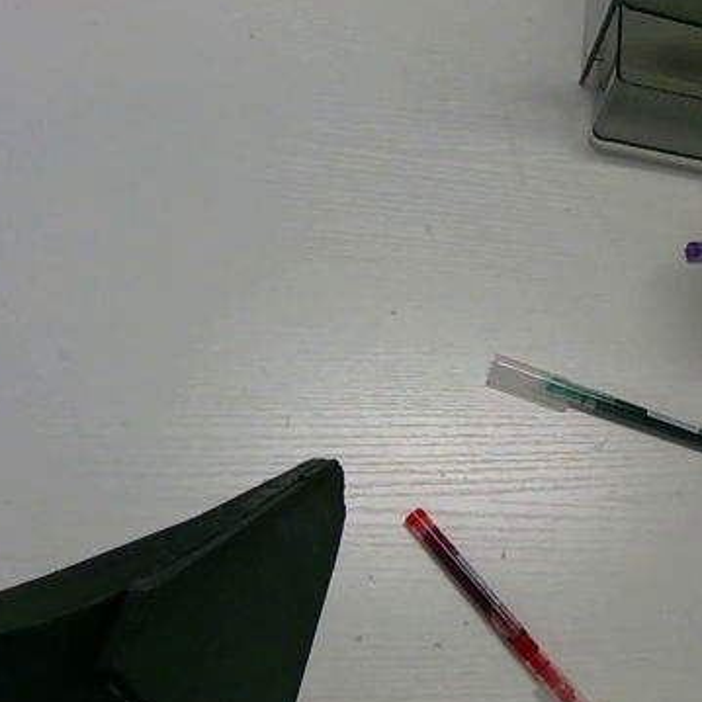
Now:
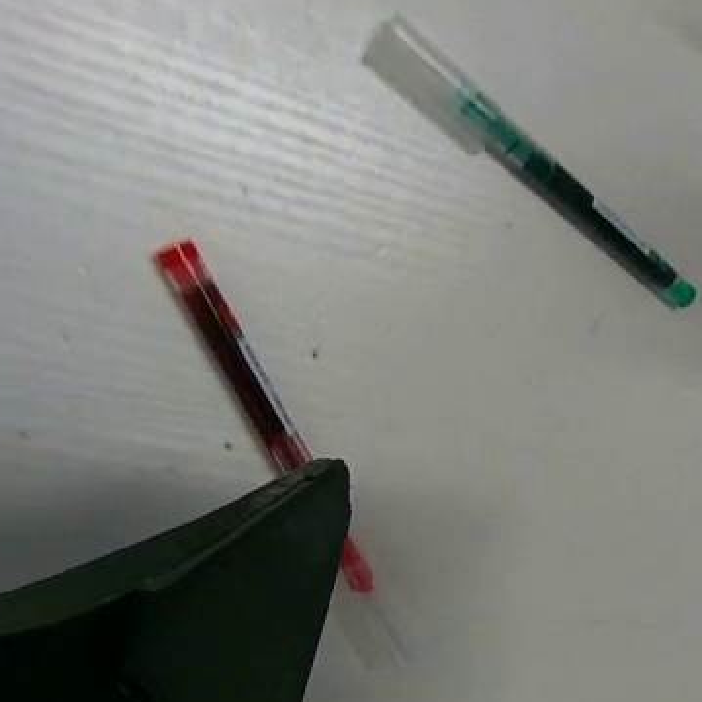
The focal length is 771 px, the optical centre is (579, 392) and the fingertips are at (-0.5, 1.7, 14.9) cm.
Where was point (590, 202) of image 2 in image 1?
[645, 413]
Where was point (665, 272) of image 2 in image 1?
out of view
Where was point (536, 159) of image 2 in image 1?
[601, 402]
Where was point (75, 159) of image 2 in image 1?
[358, 484]
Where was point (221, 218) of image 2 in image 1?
[433, 492]
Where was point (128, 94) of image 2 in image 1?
[375, 444]
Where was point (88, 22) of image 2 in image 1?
[352, 417]
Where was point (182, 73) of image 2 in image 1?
[398, 424]
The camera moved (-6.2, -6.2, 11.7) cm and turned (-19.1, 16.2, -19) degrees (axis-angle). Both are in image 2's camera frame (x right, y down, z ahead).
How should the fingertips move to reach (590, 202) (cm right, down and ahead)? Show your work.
In image 1: (645, 413)
Lens distortion: small
With the camera's turn undone = (645, 413) rotated by (19.1, -16.2, 19) degrees = (459, 134)
Disparity in x = 459 - 590 = -131 px
Pixels from centre = 459 - 579 = -120 px
Depth = (focal length × move right - pixels from centre × move ahead) / disparity = (771 × (-6.2) - (-120) × 11.7) / (-131) = (-4780.2 - (-1404)) / (-131) = -3376.2 / (-131) = 25.8 cm
Right of the camera = (x - centre x) × depth / focal length = (590 - 579) × 25.8 / 771 = 0.4 cm
Down from the camera = (y - centre y) × depth / focal length = (202 - 392) × 25.8 / 771 = -6.4 cm
From the fingertips = (right, down, depth) - fingertips = (0.4, -6.4, 25.8) - (-0.5, 1.7, 14.9) = (0.9, -8.1, 10.9) cm
Would closing now pinch that exact spot? no
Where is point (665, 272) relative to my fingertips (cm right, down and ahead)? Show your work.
In image 1: out of view, so can't triangulate
Depth ≈ 28.2 cm
Right of the camera = (x - centre x) × depth / focal length = (665 - 579) × 28.2 / 771 = 3.1 cm
Down from the camera = (y - centre y) × depth / focal length = (272 - 392) × 28.2 / 771 = -4.4 cm
From the fingertips = (right, down, depth) - fingertips = (3.1, -4.4, 28.2) - (-0.5, 1.7, 14.9) = (3.6, -6.1, 13.3) cm
Would closing now pinch that exact spot? no
